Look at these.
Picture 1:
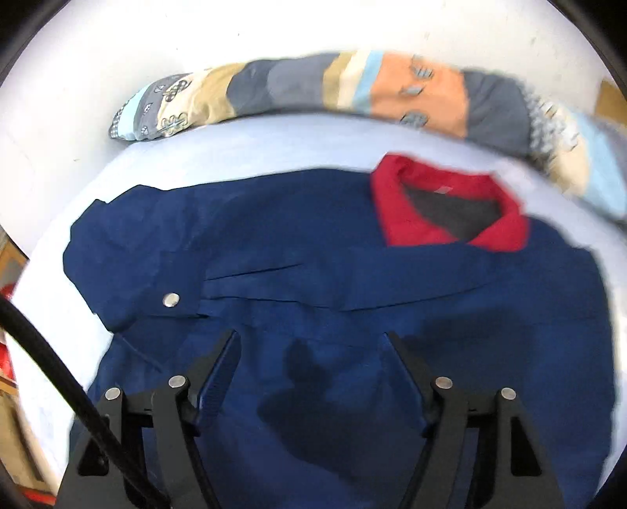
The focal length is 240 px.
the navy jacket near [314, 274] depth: 18 centimeters
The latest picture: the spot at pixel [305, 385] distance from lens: 14 centimeters
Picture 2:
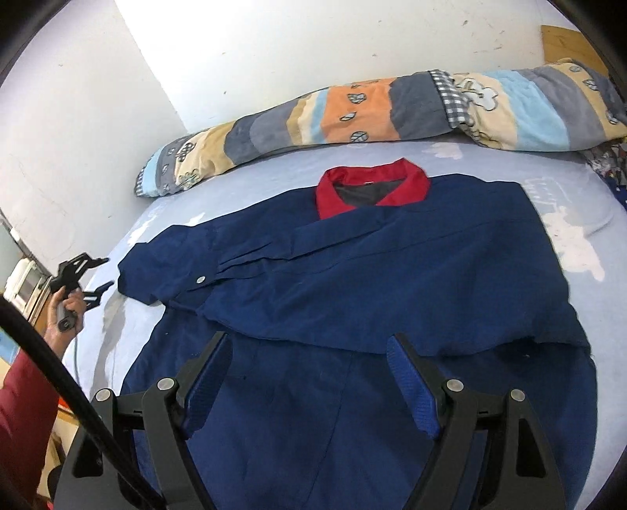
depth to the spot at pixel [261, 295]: 27 centimeters
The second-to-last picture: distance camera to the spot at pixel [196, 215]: 26 centimeters
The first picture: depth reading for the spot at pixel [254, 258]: 20 centimeters
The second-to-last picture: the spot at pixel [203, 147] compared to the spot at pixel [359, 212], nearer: The spot at pixel [359, 212]
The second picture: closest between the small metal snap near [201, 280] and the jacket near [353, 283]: The jacket
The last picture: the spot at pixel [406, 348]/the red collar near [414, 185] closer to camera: The spot at pixel [406, 348]
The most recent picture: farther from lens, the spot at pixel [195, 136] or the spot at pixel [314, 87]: The spot at pixel [314, 87]
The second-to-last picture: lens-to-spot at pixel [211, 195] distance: 28 centimeters
